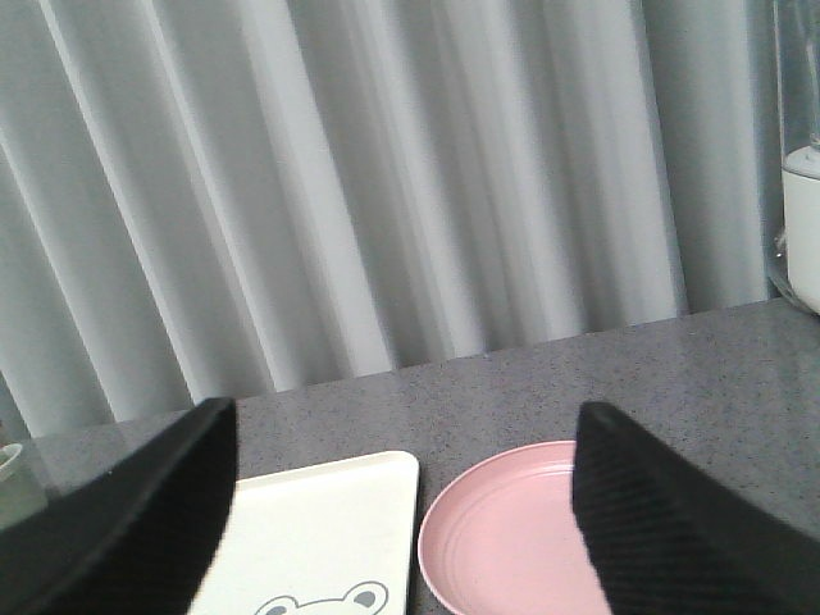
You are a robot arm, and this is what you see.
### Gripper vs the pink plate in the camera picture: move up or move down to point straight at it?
Down.

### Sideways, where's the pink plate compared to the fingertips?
2.7 inches right.

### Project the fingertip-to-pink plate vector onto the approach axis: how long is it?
Around 10.3 inches.

